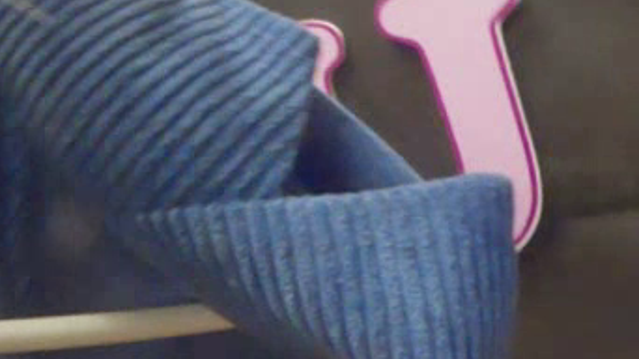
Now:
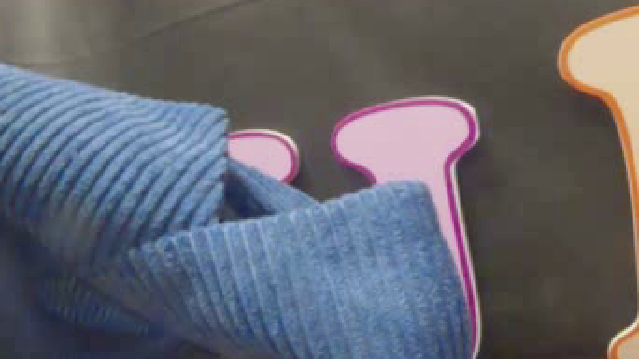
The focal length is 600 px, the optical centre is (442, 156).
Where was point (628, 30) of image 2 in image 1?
out of view
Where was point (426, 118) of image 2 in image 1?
out of view
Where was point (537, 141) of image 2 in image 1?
out of view
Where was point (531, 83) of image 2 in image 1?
out of view
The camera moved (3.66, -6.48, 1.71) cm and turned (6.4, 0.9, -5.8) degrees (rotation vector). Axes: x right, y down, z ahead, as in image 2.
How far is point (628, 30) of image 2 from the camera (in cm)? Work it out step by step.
In image 1: out of view, so can't triangulate
Depth by eye ≈ 38.5 cm
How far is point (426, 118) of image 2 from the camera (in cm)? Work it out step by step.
In image 1: out of view, so can't triangulate
Depth by eye ≈ 44.2 cm
